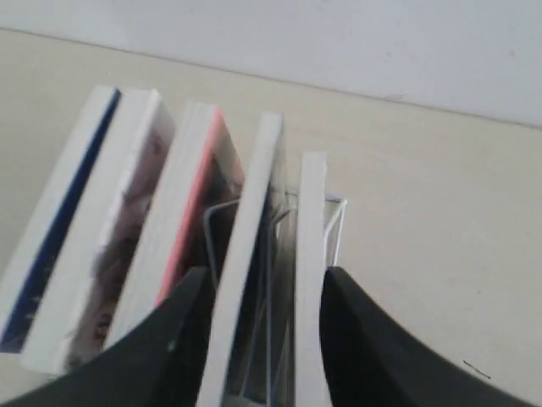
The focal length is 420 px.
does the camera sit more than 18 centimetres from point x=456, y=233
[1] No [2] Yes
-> 2
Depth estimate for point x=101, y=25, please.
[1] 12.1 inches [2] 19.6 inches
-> 2
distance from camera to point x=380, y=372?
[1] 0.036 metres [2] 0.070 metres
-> 2
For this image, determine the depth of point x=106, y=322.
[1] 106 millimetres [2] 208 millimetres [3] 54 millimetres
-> 2
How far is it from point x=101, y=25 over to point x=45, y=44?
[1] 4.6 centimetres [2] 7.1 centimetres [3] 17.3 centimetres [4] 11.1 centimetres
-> 4
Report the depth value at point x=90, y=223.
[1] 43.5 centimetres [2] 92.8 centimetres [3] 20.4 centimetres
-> 3
